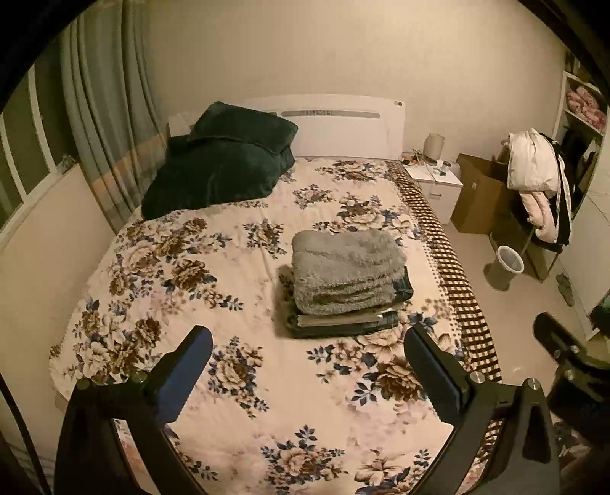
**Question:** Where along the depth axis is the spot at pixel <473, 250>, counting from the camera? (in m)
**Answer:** Around 1.66 meters

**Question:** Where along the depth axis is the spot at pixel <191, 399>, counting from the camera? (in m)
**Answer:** Around 0.55 meters

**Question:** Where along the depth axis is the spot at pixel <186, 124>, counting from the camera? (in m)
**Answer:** Around 1.61 meters

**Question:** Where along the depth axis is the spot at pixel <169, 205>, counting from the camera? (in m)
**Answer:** Around 1.24 meters

